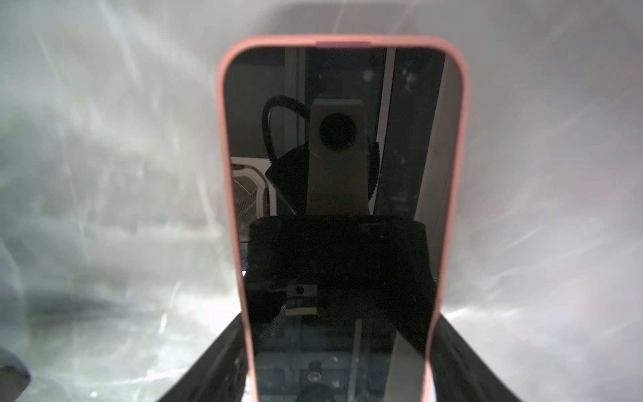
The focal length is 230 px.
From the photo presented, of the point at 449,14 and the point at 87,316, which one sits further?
the point at 87,316

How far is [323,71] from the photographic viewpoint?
0.259 feet

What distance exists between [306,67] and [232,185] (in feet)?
0.165

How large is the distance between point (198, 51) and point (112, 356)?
0.143 metres

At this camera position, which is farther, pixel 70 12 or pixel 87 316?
pixel 87 316

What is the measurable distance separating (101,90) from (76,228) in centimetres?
5.8

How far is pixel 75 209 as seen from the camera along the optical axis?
96 mm

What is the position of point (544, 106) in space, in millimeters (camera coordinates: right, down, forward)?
(78, -31, 84)

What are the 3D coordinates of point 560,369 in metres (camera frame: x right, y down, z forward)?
(0.112, 0.082, 0.112)

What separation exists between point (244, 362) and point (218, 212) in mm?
55

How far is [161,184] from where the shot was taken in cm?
9.3

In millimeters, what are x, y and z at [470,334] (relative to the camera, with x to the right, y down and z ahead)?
(64, 63, 108)

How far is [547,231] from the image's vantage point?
96mm

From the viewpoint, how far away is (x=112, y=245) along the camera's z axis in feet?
0.326

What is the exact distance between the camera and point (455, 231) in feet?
0.316

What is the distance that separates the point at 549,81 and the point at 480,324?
0.100 m

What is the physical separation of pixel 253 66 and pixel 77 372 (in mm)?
168

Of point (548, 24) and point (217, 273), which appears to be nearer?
point (548, 24)

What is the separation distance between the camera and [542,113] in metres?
0.084

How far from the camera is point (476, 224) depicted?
0.313ft

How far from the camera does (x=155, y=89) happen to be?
0.084m
